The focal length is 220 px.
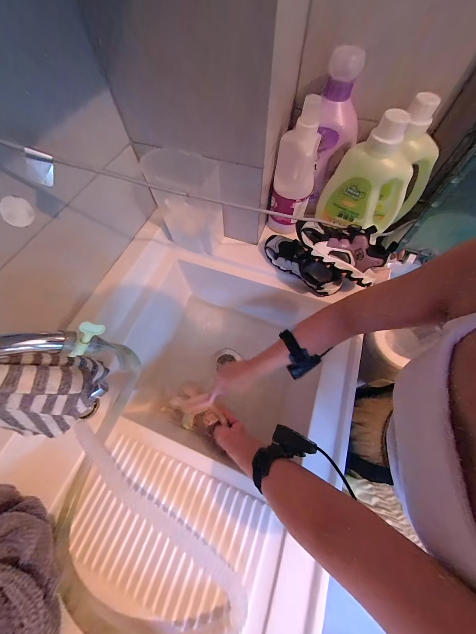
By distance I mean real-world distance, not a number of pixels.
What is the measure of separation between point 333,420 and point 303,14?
27.86 inches

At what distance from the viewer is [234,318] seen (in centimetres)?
73.8

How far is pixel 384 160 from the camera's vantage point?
1.439ft

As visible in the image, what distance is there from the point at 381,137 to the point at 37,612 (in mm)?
904

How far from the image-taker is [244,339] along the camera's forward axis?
2.371 feet

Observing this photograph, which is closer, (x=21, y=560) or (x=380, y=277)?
(x=21, y=560)

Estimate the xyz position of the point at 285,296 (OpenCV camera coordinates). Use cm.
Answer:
(13.3, -5.7, 61.0)

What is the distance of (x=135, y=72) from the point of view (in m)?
0.38

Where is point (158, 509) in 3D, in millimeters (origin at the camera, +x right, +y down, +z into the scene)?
(-137, 333, 377)

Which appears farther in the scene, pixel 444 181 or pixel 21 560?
pixel 444 181

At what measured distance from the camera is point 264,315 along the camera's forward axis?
720 millimetres

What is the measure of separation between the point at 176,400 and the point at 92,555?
11.73 inches

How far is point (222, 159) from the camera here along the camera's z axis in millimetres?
460

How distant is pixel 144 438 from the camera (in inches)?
17.75

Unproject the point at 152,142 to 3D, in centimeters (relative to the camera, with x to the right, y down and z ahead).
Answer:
(-18.8, -38.3, 48.0)

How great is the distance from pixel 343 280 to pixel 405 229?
0.930 ft

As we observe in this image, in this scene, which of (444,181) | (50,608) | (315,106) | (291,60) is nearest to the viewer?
(50,608)

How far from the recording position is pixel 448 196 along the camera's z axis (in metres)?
0.47

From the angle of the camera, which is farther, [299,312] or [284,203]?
[299,312]

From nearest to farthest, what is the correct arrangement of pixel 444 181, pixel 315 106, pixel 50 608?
pixel 50 608, pixel 315 106, pixel 444 181

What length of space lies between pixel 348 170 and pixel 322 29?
0.22 meters

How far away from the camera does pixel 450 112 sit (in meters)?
0.45

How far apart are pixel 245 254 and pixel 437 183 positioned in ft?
1.89
